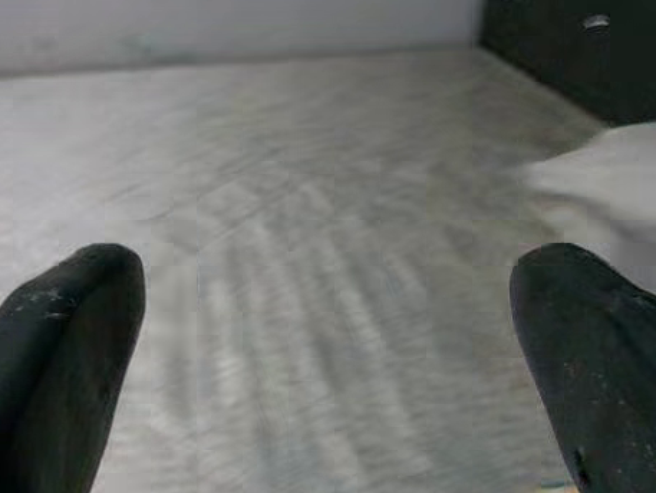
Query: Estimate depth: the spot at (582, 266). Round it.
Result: Approximately 9 cm.
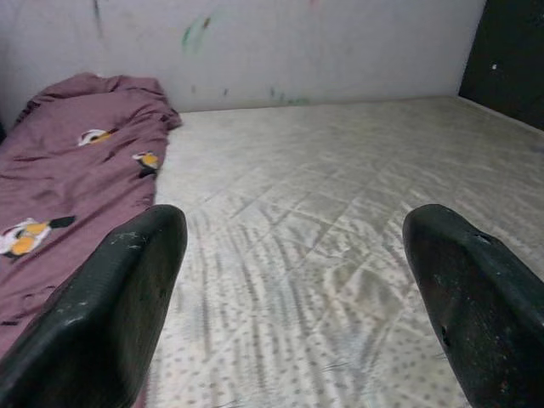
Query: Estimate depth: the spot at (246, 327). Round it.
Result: Approximately 51 cm.
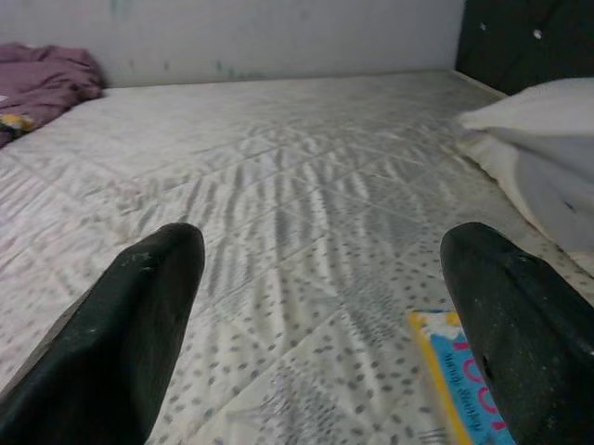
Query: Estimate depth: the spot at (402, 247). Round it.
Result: Approximately 48 cm.
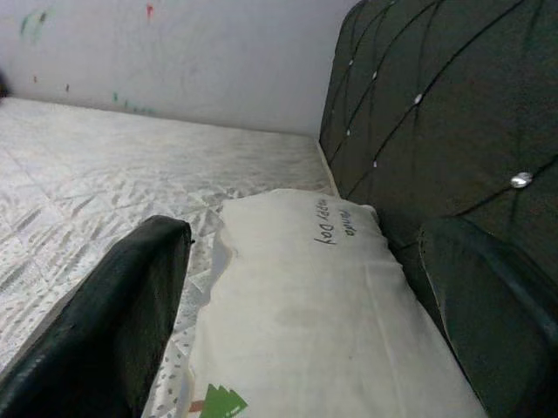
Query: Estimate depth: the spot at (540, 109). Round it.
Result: Approximately 36 cm.
